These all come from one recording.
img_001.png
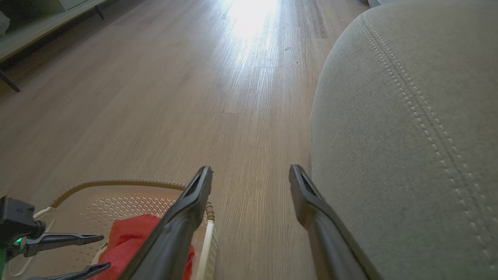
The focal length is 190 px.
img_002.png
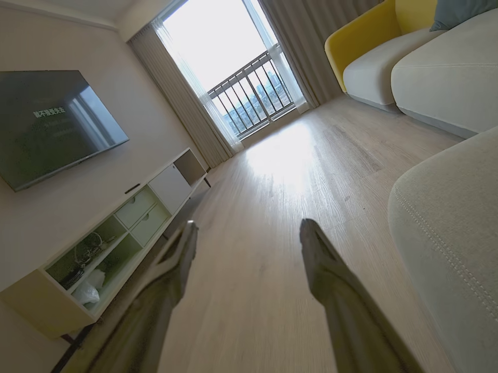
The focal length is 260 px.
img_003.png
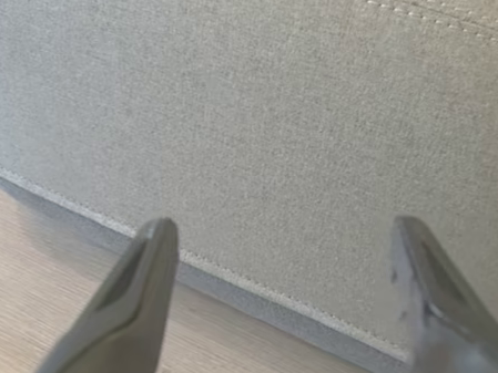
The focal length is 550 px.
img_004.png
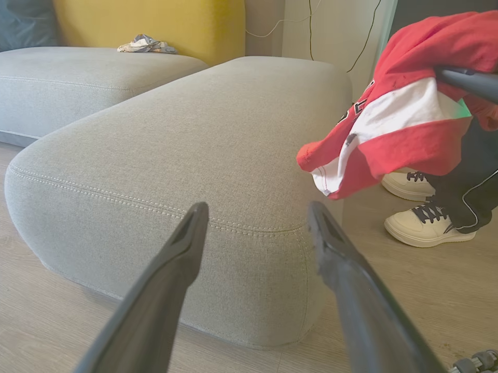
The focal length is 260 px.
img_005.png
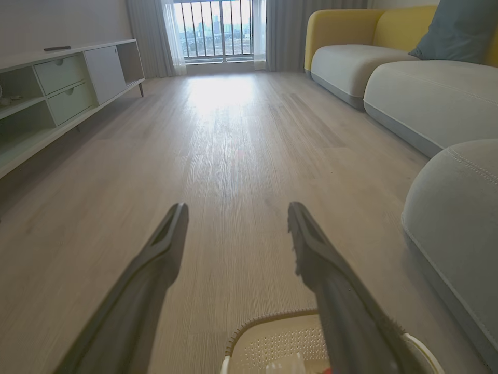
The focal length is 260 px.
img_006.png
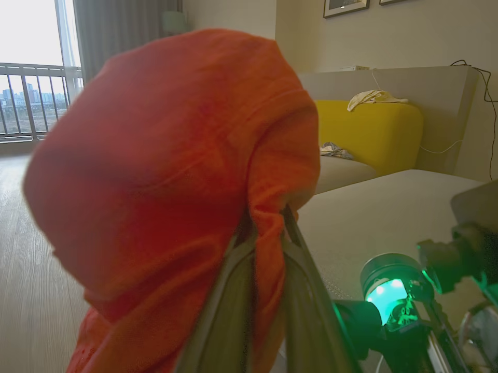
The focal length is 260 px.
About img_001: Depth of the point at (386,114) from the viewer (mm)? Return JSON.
{"value_mm": 176}
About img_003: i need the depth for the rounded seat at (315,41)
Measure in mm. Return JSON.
{"value_mm": 267}
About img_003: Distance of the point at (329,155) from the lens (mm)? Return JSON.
{"value_mm": 290}
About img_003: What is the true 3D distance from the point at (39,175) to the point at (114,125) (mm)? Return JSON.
{"value_mm": 118}
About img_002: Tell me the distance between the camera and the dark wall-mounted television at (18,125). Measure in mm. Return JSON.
{"value_mm": 1461}
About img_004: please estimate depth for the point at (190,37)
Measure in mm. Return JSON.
{"value_mm": 1109}
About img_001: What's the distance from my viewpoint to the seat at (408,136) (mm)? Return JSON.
{"value_mm": 148}
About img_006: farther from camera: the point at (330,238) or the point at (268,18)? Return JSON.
{"value": "point at (268,18)"}
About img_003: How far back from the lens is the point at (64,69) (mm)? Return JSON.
{"value_mm": 352}
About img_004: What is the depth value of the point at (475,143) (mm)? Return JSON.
{"value_mm": 529}
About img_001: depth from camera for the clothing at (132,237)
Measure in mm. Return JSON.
{"value_mm": 319}
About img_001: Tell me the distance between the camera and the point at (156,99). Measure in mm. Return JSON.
{"value_mm": 725}
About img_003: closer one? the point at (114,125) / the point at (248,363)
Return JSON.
{"value": "point at (114,125)"}
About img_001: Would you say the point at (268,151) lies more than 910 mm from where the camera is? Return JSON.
{"value": false}
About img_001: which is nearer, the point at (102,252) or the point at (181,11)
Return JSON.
{"value": "point at (102,252)"}
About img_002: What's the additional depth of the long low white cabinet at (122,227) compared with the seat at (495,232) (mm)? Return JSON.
{"value_mm": 1228}
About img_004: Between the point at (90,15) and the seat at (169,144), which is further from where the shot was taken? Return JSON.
{"value": "point at (90,15)"}
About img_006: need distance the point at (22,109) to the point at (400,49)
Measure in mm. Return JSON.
{"value_mm": 3545}
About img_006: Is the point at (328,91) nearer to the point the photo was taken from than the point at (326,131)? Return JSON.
{"value": false}
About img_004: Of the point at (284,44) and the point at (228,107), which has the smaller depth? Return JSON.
{"value": "point at (228,107)"}
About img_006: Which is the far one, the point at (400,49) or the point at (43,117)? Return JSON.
{"value": "point at (43,117)"}
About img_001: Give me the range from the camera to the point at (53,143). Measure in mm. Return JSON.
{"value_mm": 629}
